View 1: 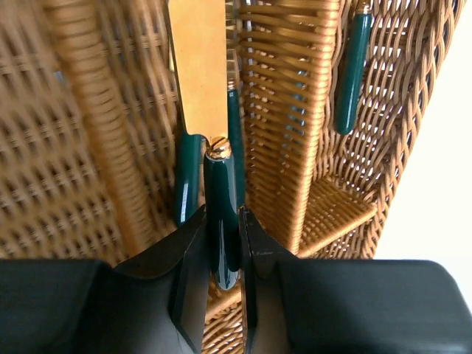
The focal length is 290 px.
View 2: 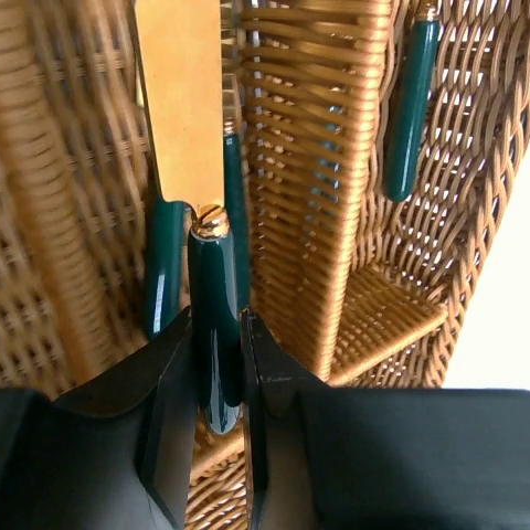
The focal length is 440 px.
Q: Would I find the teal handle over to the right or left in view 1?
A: right
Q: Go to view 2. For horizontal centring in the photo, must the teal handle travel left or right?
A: left
